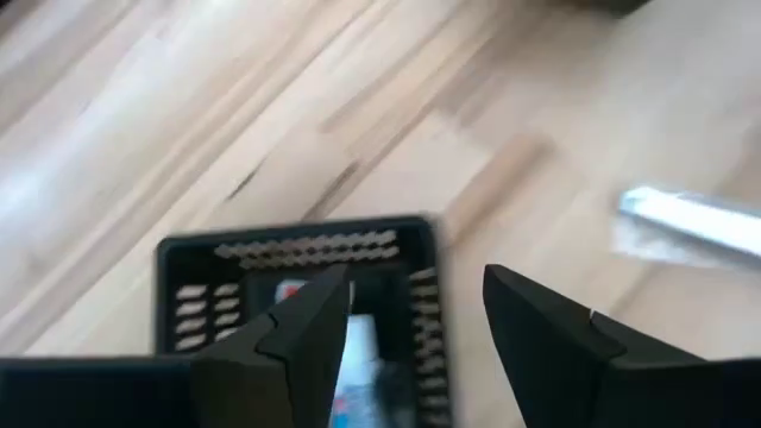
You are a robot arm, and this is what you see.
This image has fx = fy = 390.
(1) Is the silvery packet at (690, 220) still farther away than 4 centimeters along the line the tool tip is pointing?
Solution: yep
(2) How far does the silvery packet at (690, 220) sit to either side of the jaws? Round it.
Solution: right by 13 centimeters
